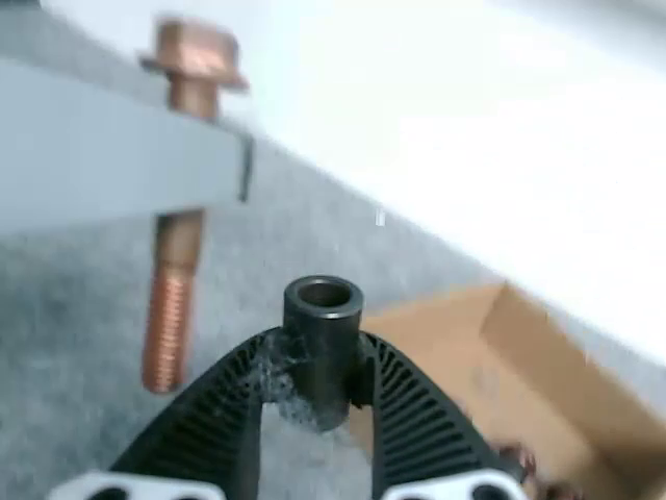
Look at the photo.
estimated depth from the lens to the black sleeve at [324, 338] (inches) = 3.8
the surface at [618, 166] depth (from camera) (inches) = 15.5
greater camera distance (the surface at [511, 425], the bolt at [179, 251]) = surface at [511, 425]
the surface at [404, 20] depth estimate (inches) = 16.7
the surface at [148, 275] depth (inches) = 11.9
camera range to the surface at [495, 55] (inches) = 15.9
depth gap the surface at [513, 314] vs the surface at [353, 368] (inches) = 9.0
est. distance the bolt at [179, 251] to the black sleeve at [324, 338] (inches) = 1.3
